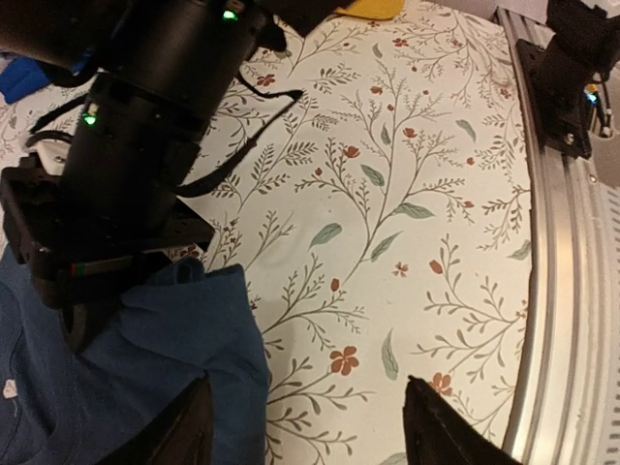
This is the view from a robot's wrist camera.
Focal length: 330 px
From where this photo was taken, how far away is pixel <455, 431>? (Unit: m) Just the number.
0.061

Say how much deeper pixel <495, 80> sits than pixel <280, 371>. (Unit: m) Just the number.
0.117

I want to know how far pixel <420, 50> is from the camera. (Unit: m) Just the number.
0.317

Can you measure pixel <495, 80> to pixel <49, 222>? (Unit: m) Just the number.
0.400

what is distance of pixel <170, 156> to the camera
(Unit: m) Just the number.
0.116

